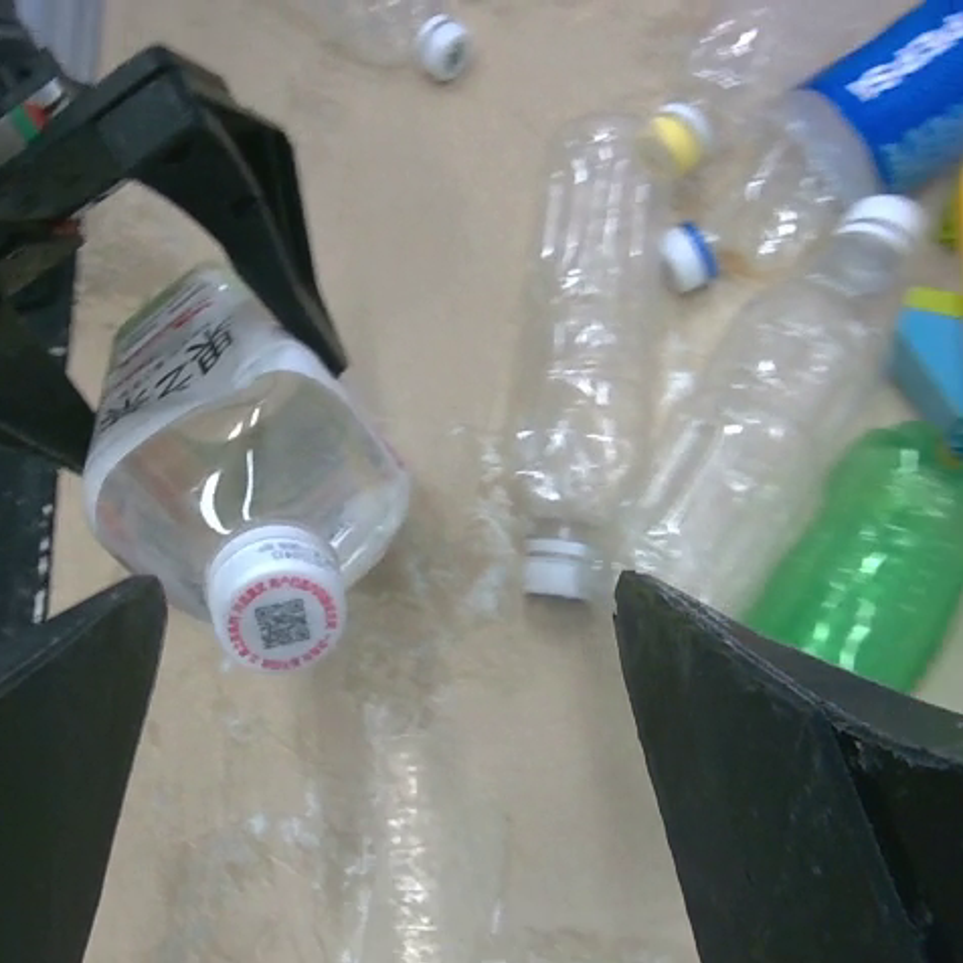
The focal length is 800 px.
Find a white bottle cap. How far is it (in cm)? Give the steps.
Position in the image: (688, 257)
Endpoints: (677, 227), (698, 288)
Size in pixels = sqrt((698 - 677)^2 + (288 - 227)^2) = 65 px
True size ≈ 3.0 cm
Depth = focal length * true size / size in pixels = 800 * 3.0 / 65 = 36.9 cm
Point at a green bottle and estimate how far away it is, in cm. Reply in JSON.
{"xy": [913, 520], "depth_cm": 26.6}
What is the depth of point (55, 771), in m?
0.105
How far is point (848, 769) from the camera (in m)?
0.073
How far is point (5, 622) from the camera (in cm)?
43.2
